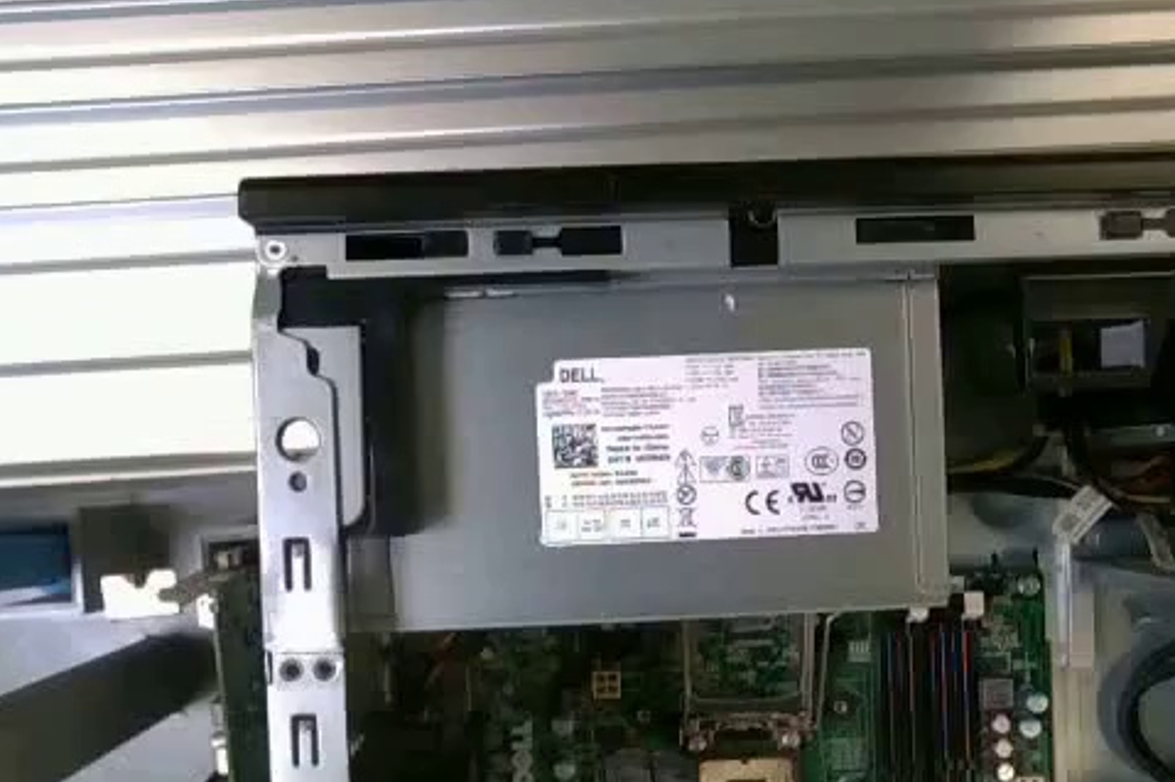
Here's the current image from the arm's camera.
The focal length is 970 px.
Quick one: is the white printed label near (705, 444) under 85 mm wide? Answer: yes
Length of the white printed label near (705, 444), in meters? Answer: 0.077 m
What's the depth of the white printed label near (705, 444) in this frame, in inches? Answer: 8.8 in
